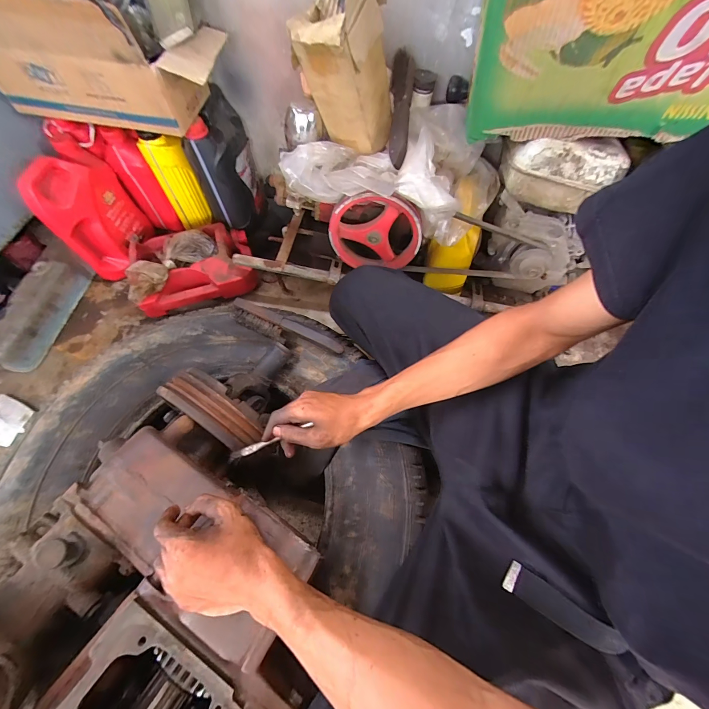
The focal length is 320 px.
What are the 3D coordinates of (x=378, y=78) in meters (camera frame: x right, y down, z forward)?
(0.041, -0.462, 0.531)

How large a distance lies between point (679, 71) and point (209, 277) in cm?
87.3

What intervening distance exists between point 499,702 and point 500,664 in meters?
0.112

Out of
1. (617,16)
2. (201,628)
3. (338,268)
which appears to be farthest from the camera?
(338,268)

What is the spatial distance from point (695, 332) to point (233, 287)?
0.800 meters

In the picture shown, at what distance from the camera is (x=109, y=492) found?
0.398 m

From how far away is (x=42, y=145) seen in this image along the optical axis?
0.698 metres

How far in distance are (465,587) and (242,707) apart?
0.241m

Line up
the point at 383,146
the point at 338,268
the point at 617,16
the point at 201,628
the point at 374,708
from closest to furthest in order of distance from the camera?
the point at 374,708
the point at 201,628
the point at 617,16
the point at 383,146
the point at 338,268

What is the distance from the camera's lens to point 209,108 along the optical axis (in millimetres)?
691

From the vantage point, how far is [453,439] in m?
0.414

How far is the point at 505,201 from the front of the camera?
0.627 m

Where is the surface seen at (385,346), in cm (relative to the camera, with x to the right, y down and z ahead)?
(4.7, -1.3, 48.8)

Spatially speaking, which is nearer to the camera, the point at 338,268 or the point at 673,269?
the point at 673,269

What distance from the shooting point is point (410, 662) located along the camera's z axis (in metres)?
0.225

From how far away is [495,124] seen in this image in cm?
51.4

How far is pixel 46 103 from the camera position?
61.9cm

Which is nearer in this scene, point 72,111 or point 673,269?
point 673,269

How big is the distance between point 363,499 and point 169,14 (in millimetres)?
831

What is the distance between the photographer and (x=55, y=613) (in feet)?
1.127

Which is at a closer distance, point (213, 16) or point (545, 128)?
point (545, 128)

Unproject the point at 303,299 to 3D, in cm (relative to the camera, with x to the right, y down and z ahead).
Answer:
(-13.6, -14.5, 83.8)

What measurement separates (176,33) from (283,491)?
2.696ft
